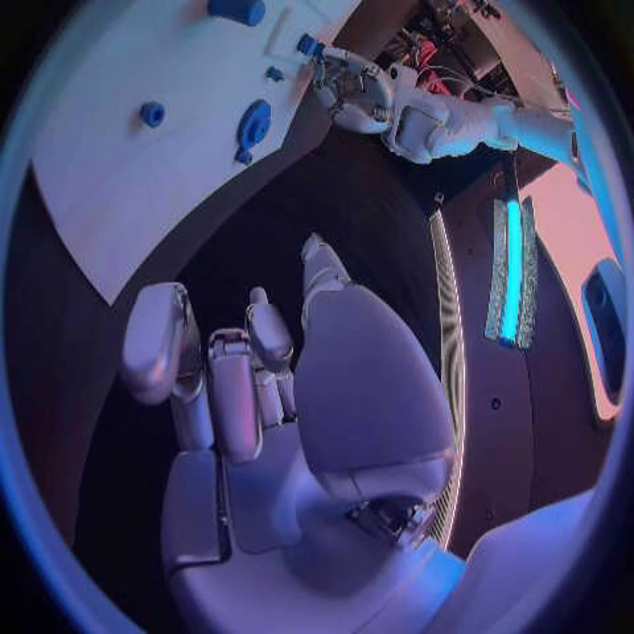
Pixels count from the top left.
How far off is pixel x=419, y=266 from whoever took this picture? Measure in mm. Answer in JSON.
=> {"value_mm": 1468}
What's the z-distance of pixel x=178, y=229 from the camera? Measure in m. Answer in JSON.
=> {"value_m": 0.192}
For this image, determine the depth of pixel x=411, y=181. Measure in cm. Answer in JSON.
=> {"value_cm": 205.8}
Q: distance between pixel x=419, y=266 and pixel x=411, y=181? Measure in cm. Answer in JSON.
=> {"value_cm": 138.8}
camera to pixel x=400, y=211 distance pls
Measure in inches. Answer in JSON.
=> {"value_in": 65.3}
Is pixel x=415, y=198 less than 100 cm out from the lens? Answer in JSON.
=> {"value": false}
